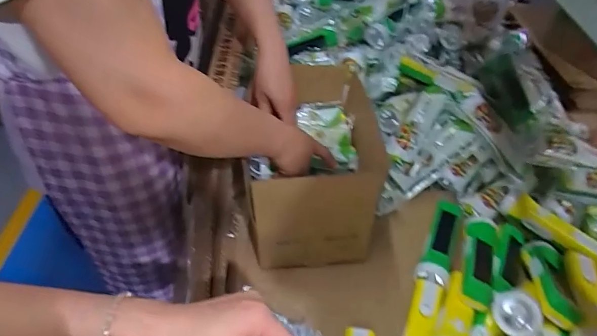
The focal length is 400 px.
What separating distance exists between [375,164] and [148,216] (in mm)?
331

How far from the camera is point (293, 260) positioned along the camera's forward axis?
0.61m

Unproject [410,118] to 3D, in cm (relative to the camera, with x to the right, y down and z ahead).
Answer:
(21.4, -9.4, 75.0)

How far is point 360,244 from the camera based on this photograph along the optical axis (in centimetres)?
60.8

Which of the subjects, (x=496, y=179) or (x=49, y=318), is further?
(x=496, y=179)

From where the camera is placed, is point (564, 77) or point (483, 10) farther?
point (564, 77)

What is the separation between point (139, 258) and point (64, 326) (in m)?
0.33

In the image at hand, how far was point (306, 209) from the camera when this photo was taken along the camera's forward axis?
523 millimetres

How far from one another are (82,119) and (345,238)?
0.38 metres

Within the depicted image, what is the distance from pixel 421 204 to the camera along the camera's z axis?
73.8cm

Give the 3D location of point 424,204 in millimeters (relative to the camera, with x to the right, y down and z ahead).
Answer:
(236, 69, 736)

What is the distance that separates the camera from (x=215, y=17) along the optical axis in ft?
2.72

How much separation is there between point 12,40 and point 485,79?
72.8 cm

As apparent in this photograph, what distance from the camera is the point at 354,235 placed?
591 millimetres

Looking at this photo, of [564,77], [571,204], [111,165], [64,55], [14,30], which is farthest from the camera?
[564,77]

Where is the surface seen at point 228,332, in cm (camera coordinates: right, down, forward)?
(-5.5, 13.1, 32.1)

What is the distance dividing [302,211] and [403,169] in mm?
276

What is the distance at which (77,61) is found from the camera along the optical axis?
0.31 metres

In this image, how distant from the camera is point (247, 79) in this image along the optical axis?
2.892ft

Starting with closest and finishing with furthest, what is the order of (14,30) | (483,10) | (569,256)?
(14,30) < (569,256) < (483,10)

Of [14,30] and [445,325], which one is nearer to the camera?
[14,30]

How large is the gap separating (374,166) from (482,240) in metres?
0.25

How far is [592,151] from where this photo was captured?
64.8 centimetres
